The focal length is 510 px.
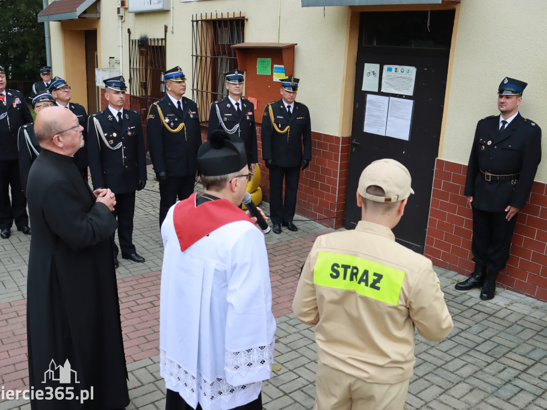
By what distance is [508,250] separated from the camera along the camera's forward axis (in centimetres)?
507

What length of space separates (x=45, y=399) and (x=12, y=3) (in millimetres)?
23982

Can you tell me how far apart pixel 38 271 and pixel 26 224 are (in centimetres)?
455

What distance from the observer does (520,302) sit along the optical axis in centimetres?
504

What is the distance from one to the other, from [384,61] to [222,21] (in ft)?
12.2

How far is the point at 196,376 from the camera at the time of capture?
2.39 meters

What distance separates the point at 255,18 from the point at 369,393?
275 inches

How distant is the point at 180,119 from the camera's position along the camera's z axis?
20.9ft

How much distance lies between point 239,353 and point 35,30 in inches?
966

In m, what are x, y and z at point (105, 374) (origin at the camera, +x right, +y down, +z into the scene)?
(-1.05, 1.06, 3.16)

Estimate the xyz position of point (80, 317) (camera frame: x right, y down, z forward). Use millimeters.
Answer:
(-1127, 656, 2963)

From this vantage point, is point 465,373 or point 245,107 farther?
point 245,107

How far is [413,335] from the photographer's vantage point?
7.27 feet

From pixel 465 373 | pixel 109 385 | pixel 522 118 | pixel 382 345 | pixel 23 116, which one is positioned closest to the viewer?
pixel 382 345

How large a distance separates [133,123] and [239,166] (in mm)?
3917

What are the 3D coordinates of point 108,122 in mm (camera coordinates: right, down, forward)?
(-1836, -915, 5640)

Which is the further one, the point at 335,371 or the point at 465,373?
the point at 465,373

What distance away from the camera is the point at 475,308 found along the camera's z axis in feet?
16.3

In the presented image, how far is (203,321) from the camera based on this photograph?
231 centimetres

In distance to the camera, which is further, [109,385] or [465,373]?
[465,373]

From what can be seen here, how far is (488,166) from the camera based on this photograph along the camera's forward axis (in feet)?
16.2

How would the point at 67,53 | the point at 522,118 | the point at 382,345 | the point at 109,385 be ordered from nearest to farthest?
the point at 382,345 → the point at 109,385 → the point at 522,118 → the point at 67,53

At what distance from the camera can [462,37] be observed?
17.4ft
